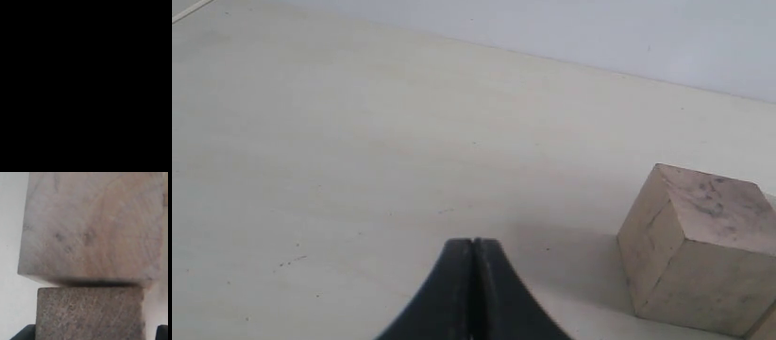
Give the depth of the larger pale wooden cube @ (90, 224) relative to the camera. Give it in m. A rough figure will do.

0.09 metres

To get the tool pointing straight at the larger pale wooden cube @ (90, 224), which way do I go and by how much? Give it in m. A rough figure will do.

0.00 metres left, 0.06 metres up

